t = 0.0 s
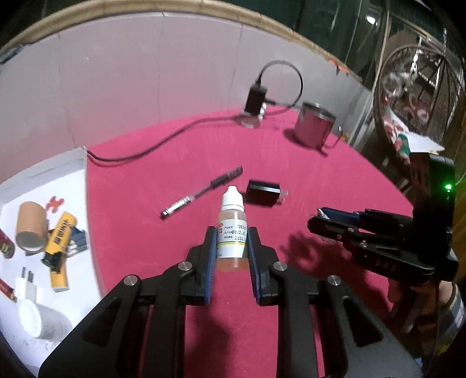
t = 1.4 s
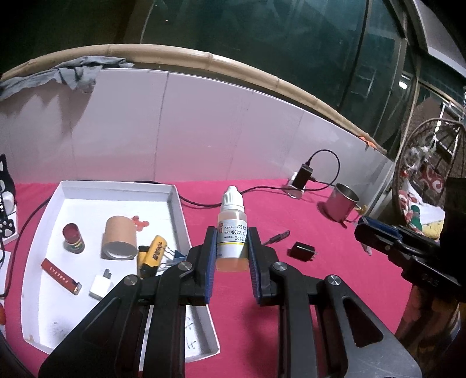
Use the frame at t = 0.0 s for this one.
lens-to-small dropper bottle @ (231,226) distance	4 in
